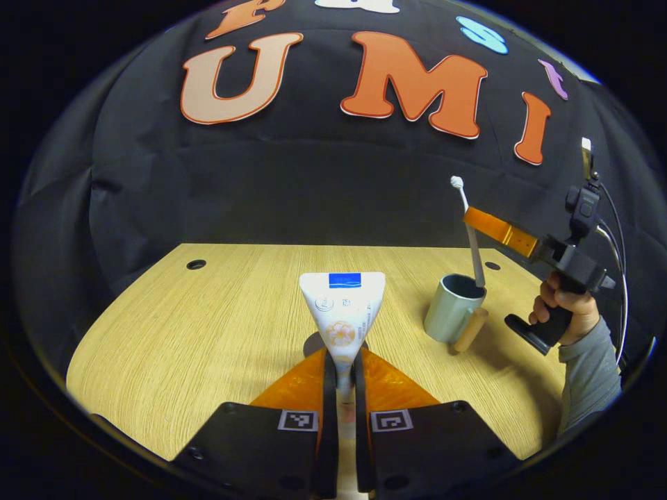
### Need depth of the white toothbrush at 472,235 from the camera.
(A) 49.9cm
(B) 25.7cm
(B)

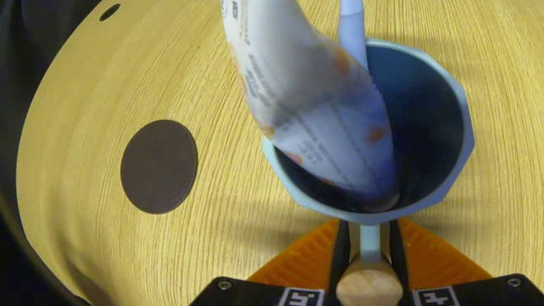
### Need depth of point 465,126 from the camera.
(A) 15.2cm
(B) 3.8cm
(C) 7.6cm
(C)

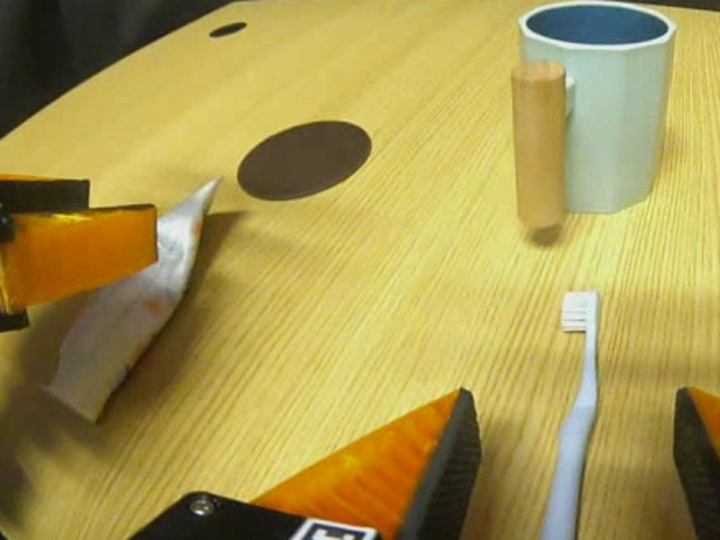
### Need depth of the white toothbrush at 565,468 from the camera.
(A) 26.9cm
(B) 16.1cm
(B)

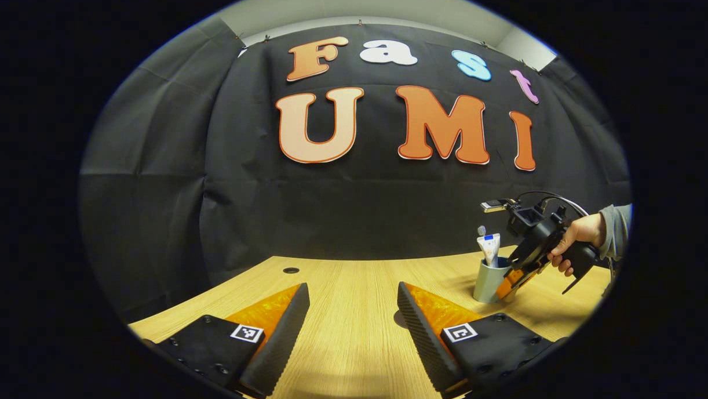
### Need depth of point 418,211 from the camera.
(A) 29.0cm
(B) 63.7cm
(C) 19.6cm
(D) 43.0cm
(B)

